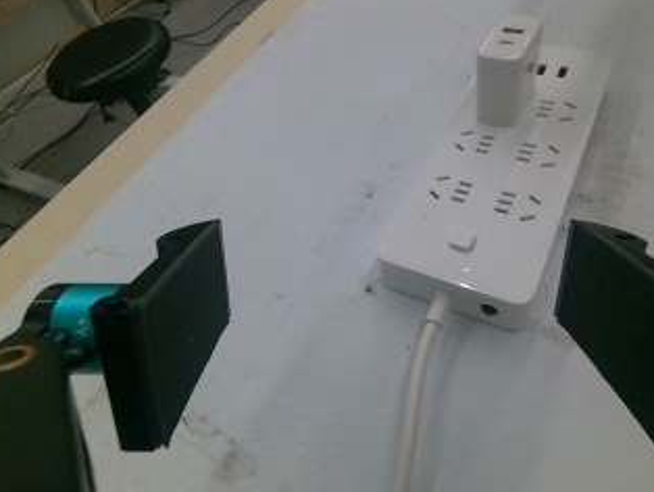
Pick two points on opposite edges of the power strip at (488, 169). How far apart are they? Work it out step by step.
Physical span: about 8.3 cm
Endpoints: (435, 150), (567, 197)
Apparent span = sqrt((567 - 435)^2 + (197 - 150)^2) = 140 px
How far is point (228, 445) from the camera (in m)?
0.231
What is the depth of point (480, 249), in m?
0.239
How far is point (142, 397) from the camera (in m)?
0.072
